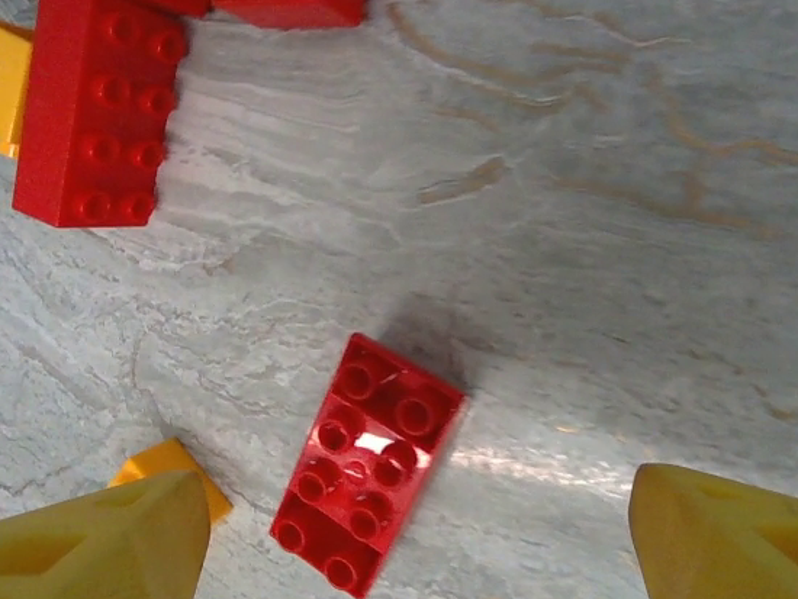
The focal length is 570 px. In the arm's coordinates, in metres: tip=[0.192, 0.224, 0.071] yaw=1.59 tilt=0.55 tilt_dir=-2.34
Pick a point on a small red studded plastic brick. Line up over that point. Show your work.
Small red studded plastic brick: at (388, 415)
Spot straight below the gripper: (506, 406)
Offset right in the picture ≈ -0.023 m
Offset up in the picture ≈ 0.000 m
Picture right, in the arm's axes = (cos(yaw), sin(yaw)) = (cos(1.59), sin(1.59)) = (-0.019, 1.000)
Picture up, in the arm's axes = (-sin(yaw), cos(yaw)) = (-1.000, -0.019)
Move = offset right × picture right + offset up × picture up = -0.023 × (-0.019, 1.000) + 0.000 × (-1.000, -0.019) = (0.000, -0.023) m
New position = tip + move = (0.192, 0.224) + (0.000, -0.023) = (0.192, 0.201) m
Length of the move = √(0.000² + (-0.023)²) = 0.023 m
Already lined up (within 0.02 m)? 0.023 ≥ 0.02, so no
